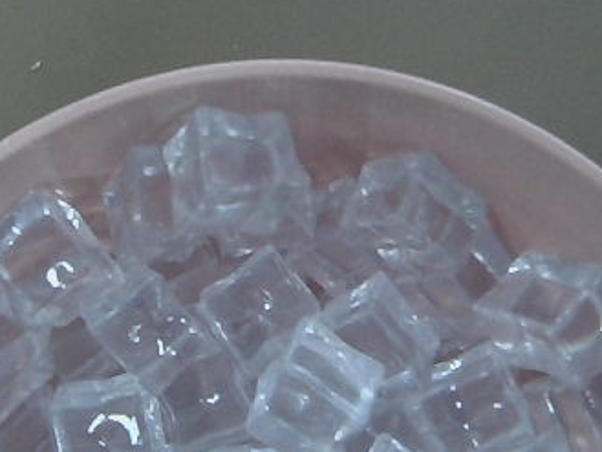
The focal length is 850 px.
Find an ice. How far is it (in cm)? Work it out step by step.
Position in the image: (43, 246)
Opposite edges: (11, 209), (79, 304)
Span in pixels = sqrt((79 - 11)^2 + (304 - 209)^2) = 117 px
Real span ≈ 2.7 cm
Depth = focal length * real span / span in pixels = 850 * 2.7 / 117 = 19.6 cm
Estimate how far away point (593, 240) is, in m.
0.197
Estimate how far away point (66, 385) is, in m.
0.204
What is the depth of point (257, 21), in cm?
27.3
